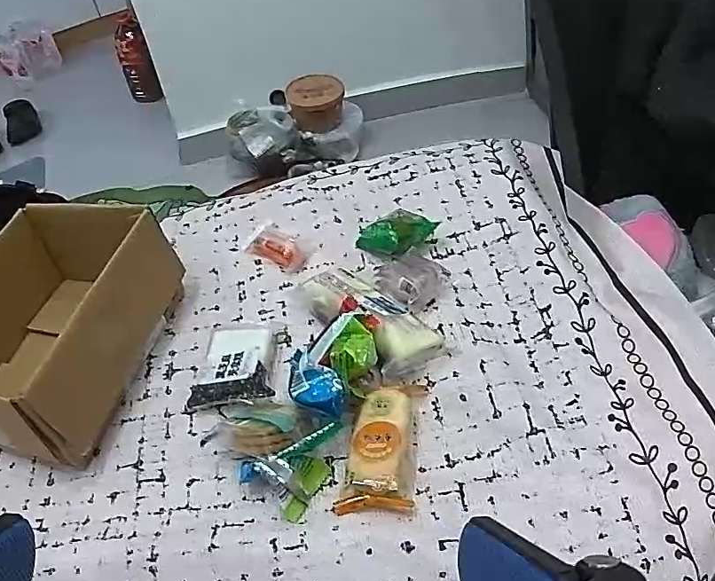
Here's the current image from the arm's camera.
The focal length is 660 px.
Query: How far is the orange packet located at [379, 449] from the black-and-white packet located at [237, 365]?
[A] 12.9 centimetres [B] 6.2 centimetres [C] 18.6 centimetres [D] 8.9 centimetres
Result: A
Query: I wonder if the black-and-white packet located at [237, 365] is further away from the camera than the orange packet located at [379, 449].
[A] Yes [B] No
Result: A
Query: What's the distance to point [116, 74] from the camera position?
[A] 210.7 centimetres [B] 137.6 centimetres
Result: A
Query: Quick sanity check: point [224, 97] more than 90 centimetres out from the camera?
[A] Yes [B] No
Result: A
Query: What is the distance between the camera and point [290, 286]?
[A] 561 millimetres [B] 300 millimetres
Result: A
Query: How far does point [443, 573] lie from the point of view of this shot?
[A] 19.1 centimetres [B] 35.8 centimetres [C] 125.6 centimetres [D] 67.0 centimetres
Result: B
